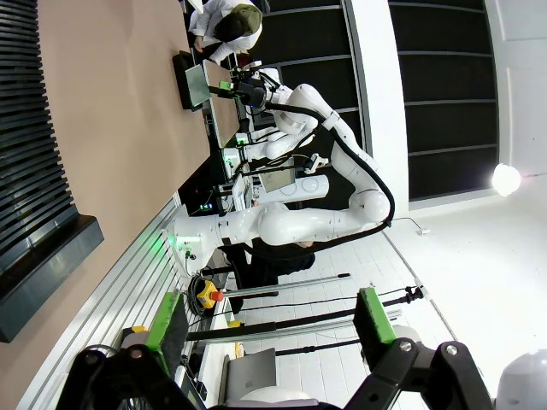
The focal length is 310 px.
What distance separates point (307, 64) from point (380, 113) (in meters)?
1.39

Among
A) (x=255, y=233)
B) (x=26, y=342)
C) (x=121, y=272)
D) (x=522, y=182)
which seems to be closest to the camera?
(x=26, y=342)

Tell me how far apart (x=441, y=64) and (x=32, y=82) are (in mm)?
5741

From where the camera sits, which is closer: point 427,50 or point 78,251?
point 78,251

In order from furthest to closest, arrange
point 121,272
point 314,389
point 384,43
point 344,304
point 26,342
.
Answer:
1. point 384,43
2. point 344,304
3. point 314,389
4. point 121,272
5. point 26,342

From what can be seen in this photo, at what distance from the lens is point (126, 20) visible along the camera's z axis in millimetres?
487

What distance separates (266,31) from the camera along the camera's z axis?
14.163ft

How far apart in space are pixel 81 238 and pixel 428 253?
459.2 centimetres

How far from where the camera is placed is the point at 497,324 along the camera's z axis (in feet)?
8.72

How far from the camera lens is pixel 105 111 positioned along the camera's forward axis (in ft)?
1.38

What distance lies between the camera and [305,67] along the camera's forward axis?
4.55 meters

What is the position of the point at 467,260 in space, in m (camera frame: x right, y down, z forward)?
(2.748, 0.714, 3.750)

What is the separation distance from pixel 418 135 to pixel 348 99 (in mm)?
1408

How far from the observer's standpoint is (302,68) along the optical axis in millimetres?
4563

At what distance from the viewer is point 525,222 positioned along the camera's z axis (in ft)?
13.56

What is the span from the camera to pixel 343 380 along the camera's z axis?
2685 mm

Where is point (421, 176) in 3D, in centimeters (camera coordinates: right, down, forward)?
(271.9, -60.9, 519.6)

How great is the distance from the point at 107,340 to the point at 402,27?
5484 millimetres

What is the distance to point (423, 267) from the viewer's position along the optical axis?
12.618 ft

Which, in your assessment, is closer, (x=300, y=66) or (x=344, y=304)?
(x=344, y=304)

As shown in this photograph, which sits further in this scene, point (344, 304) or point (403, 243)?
point (403, 243)

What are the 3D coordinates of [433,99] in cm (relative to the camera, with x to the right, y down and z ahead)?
(279.3, -191.6, 464.6)

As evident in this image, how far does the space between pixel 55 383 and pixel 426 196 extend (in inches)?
235.52
